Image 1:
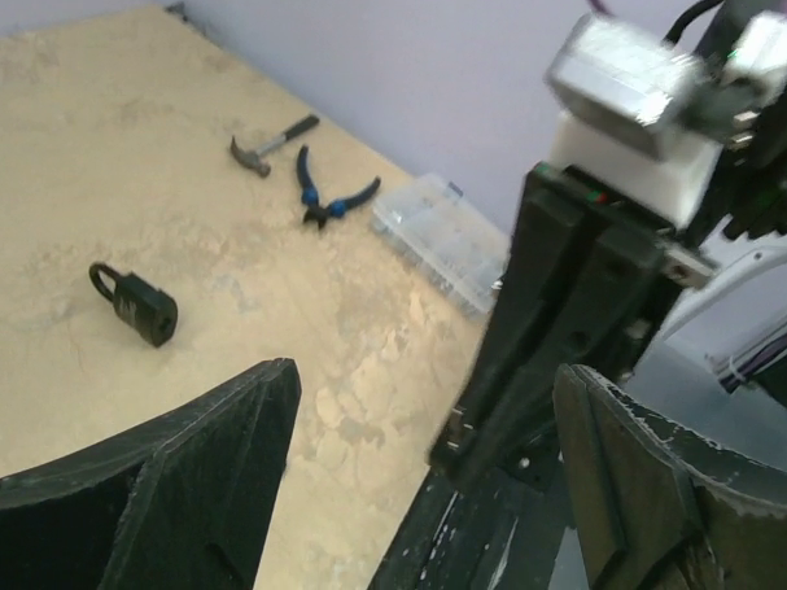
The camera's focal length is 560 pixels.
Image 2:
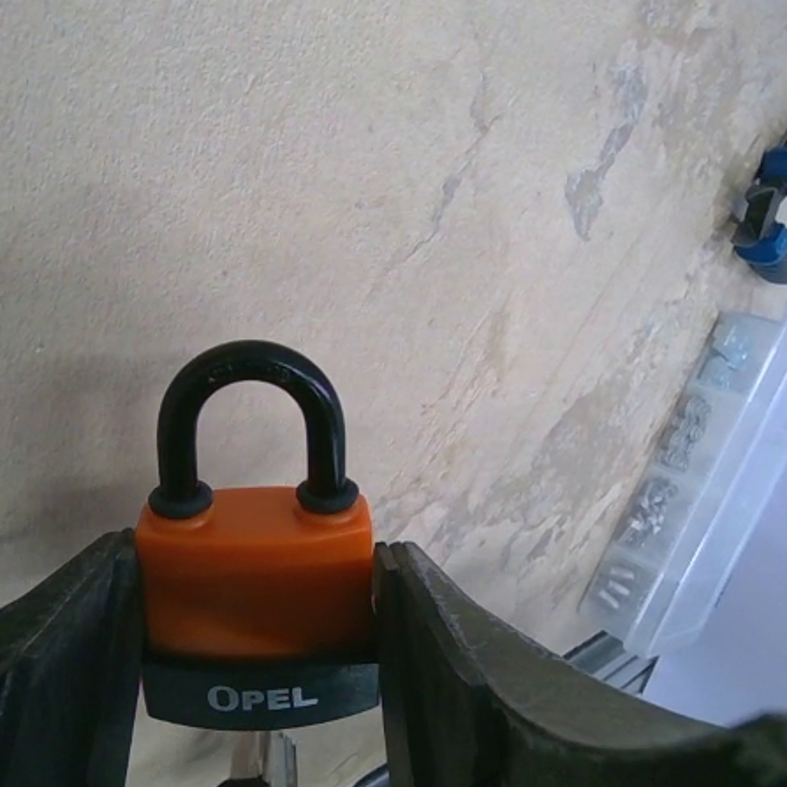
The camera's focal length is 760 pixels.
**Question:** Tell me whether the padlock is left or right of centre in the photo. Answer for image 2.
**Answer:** left

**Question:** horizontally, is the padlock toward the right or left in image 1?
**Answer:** left

